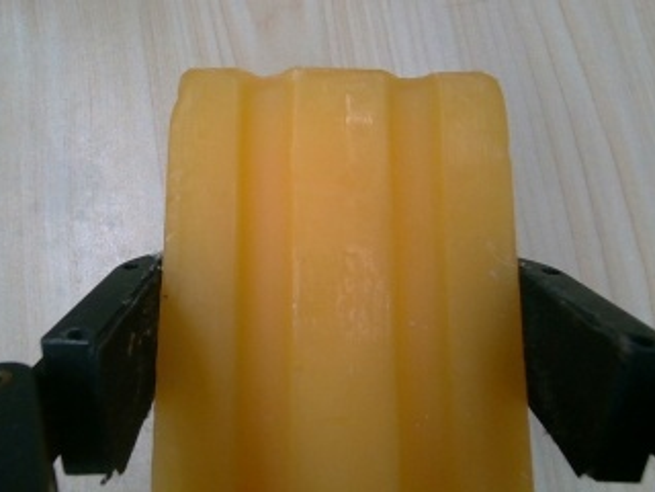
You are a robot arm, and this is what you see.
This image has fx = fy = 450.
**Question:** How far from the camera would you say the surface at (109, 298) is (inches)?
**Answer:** 2.9 inches

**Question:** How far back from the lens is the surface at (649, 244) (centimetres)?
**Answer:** 18.7 centimetres

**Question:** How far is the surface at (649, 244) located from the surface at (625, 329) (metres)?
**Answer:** 0.144 metres

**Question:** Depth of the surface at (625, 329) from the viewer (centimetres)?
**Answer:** 7.0 centimetres

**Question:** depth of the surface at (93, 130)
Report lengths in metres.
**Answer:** 0.174 metres

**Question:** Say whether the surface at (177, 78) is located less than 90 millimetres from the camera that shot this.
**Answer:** Nope

